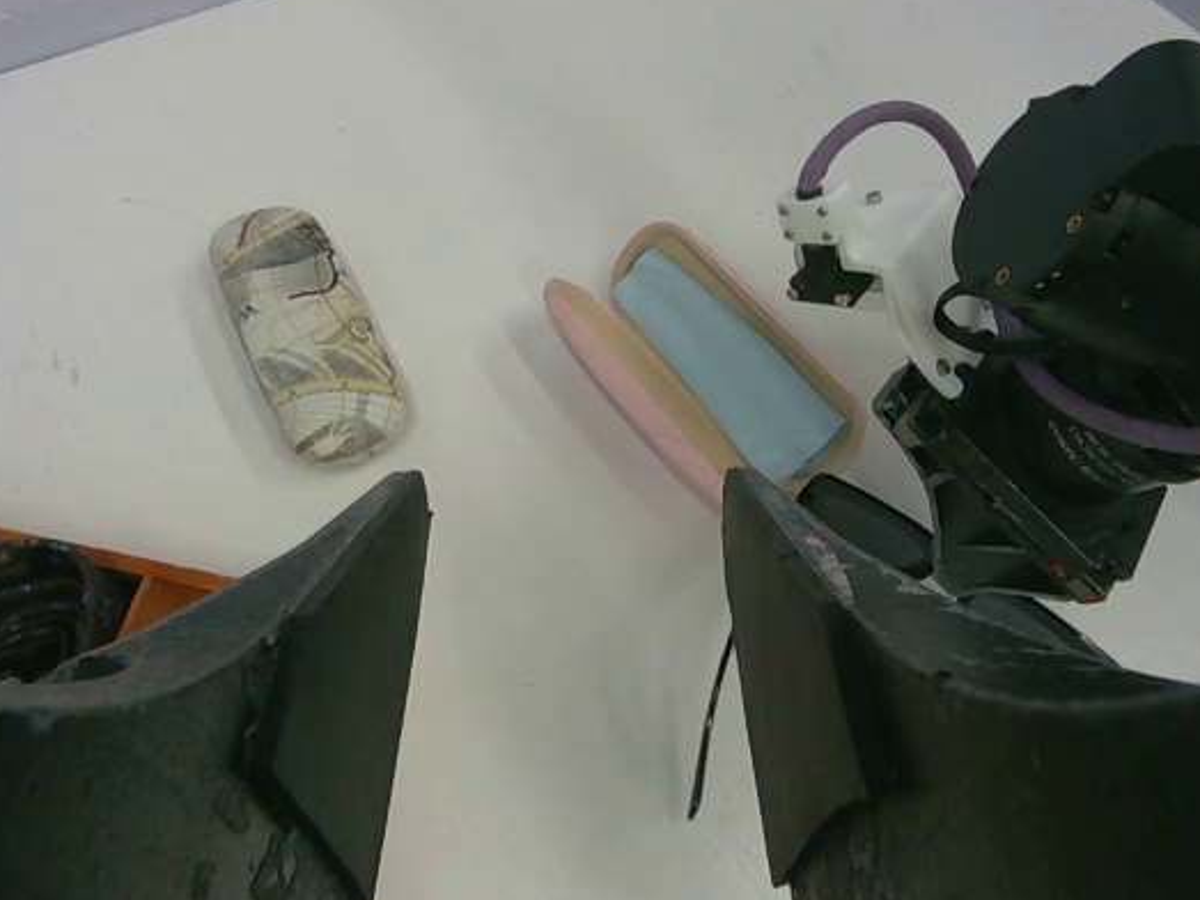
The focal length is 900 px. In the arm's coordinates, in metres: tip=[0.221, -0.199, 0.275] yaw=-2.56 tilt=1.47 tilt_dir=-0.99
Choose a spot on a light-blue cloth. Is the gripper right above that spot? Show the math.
Light-blue cloth: at (772, 414)
Where the gripper would land: (550, 774)
Error right in the picture: about 0.104 m
Error up in the picture: about 0.157 m
Picture right, in the arm's axes = (cos(yaw), sin(yaw)) = (cos(-2.56), sin(-2.56)) = (-0.836, -0.549)
Picture up, in the arm's axes = (-sin(yaw), cos(yaw)) = (0.549, -0.836)
Move = error right * picture right + error up * picture up = 0.104 * (-0.836, -0.549) + 0.157 * (0.549, -0.836) = (-0.001, -0.188) m
Goal = tip + move = (0.221, -0.199) + (-0.001, -0.188) = (0.220, -0.387) m
Length of the move = sqrt((-0.001)^2 + (-0.188)^2) = 0.188 m
Lined up (within 0.02 m)? 0.188 >= 0.02, so no
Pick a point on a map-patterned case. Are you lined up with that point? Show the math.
Map-patterned case: at (324, 368)
Where the gripper would land: (550, 774)
Error right in the picture: about -0.110 m
Error up in the picture: about 0.170 m
Picture right, in the arm's axes = (cos(yaw), sin(yaw)) = (cos(-2.56), sin(-2.56)) = (-0.836, -0.549)
Picture up, in the arm's axes = (-sin(yaw), cos(yaw)) = (0.549, -0.836)
Move = error right * picture right + error up * picture up = -0.110 * (-0.836, -0.549) + 0.170 * (0.549, -0.836) = (0.185, -0.082) m
Goal = tip + move = (0.221, -0.199) + (0.185, -0.082) = (0.406, -0.281) m
Length of the move = sqrt(0.185^2 + (-0.082)^2) = 0.202 m
Lined up (within 0.02 m)? 0.202 >= 0.02, so no
